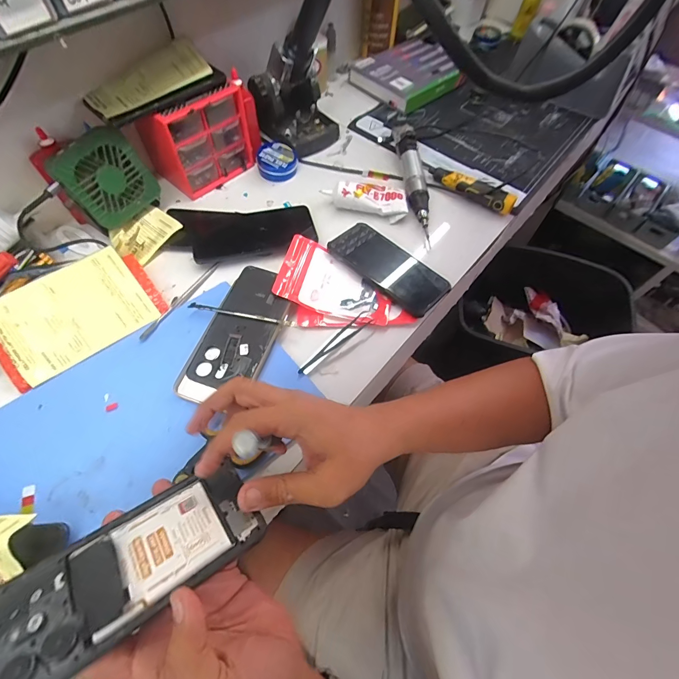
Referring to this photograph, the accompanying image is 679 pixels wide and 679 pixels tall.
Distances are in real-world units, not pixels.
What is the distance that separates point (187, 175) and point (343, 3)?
18.44 inches

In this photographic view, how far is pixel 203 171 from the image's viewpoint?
0.54 meters

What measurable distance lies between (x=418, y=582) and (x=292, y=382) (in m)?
0.25

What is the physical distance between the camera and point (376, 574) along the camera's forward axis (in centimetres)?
49.5

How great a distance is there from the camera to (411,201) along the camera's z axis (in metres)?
0.55

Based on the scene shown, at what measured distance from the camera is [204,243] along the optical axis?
0.49 metres

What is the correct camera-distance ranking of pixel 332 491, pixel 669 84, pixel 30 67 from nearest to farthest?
pixel 332 491
pixel 30 67
pixel 669 84

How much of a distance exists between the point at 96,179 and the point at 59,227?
11.6cm

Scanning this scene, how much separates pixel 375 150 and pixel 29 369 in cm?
60.0

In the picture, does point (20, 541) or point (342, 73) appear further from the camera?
point (342, 73)

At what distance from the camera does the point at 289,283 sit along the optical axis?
45.2 cm

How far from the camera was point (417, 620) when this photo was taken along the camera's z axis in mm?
383

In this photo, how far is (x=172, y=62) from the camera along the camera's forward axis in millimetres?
476

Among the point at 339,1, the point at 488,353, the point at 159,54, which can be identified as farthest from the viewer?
the point at 488,353

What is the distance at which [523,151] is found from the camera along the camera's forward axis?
61.3 cm

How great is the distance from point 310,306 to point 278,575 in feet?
1.26

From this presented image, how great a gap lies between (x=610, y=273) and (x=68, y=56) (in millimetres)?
1177

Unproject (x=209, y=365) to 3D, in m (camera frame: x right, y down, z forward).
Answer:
(-0.148, 0.029, 0.410)

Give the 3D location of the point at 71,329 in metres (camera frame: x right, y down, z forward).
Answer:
(-0.309, -0.012, 0.416)

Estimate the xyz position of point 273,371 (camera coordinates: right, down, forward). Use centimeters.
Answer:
(-7.5, 3.7, 40.9)

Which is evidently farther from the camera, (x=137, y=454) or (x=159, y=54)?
(x=159, y=54)

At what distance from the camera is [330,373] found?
42.0cm

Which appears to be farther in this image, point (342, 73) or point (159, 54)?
point (342, 73)
